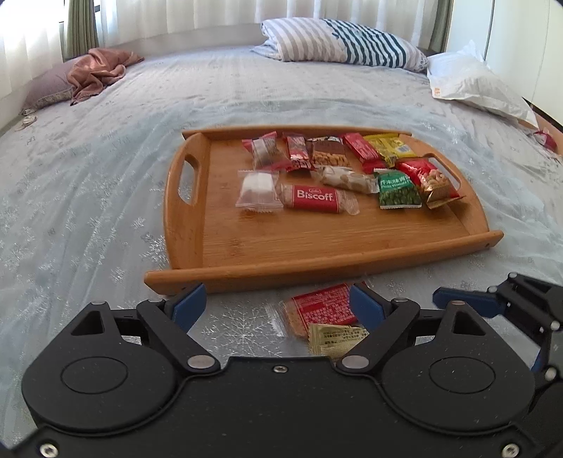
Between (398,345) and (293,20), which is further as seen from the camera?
(293,20)

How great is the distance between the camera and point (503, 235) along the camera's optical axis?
0.24 meters

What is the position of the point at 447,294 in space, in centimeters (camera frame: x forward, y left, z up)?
(17.0, -12.9, -5.5)

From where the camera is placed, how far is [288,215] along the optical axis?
0.27 metres

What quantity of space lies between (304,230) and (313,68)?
2.886 ft

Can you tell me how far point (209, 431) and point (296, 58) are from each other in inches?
46.45

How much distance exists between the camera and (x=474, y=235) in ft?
0.76

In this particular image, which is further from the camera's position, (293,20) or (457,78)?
(293,20)

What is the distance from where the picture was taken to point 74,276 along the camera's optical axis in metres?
0.19

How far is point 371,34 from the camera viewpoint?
1.10 meters

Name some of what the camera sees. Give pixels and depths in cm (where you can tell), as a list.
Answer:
- red packet [322,310]: 19.1 cm
- cushion [49,90]
- wooden tray [218,243]: 23.5 cm
- white bag [472,85]: 71.3 cm
- striped pillow [338,44]: 98.5 cm
- red Biscoff bar [315,198]: 27.3 cm

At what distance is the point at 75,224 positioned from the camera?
0.23 metres

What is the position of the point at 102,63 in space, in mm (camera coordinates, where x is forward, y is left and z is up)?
(827, 818, 729)

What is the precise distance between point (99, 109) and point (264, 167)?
58.6 centimetres

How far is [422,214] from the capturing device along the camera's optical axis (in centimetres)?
28.0

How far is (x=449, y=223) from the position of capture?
0.27 m

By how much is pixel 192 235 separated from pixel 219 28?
1.54 meters
